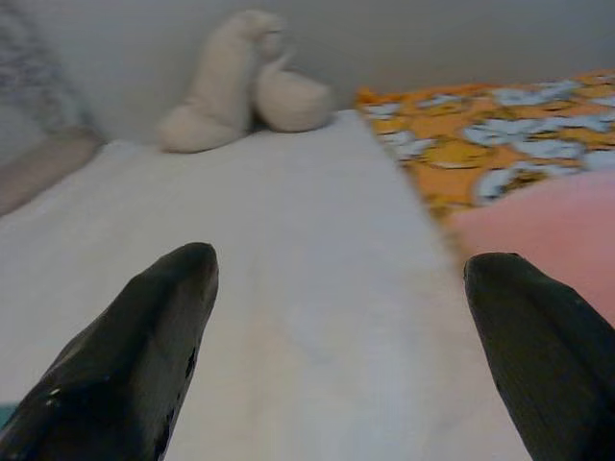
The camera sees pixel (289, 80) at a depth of 93.3 centimetres.
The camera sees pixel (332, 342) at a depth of 36.2 centimetres.
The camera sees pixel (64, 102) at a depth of 103.1 centimetres.
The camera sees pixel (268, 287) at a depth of 45.2 centimetres.
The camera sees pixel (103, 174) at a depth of 90.2 centimetres.
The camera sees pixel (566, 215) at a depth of 29.9 centimetres.
